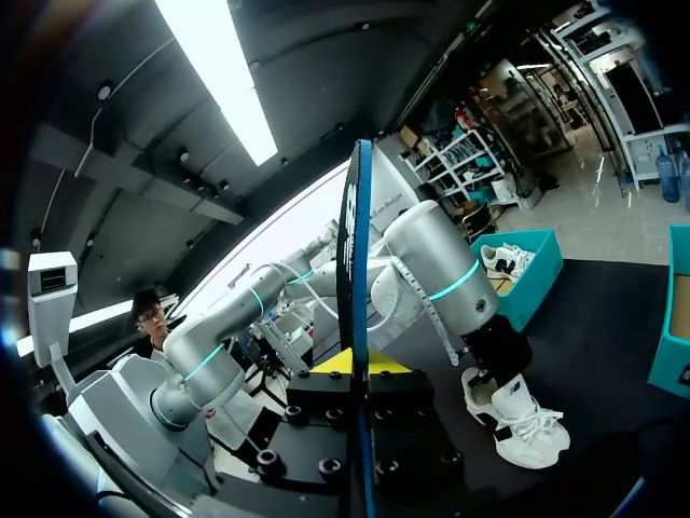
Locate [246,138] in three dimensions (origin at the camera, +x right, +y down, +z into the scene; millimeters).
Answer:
(-1023, -1120, 1584)

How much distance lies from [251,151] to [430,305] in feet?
7.496

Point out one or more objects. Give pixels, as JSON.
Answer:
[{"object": "insole", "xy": [355, 324]}]

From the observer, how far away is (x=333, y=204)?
489.2 centimetres

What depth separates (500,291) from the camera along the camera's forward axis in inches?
27.04

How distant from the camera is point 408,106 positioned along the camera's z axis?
382.7 centimetres

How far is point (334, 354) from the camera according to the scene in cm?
127.2

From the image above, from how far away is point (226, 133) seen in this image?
2.291 m

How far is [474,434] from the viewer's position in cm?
34.0

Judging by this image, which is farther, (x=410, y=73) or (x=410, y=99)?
(x=410, y=99)

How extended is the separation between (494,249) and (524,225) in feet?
7.741

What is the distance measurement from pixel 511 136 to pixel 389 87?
2.370m

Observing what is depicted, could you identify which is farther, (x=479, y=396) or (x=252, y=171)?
(x=252, y=171)

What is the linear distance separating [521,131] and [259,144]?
533.4 centimetres

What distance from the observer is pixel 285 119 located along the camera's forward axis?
3070 mm

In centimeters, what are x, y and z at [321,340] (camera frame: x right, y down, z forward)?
(-28.7, 53.4, 153.7)

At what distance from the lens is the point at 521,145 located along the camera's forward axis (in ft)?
8.132

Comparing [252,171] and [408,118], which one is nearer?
[252,171]
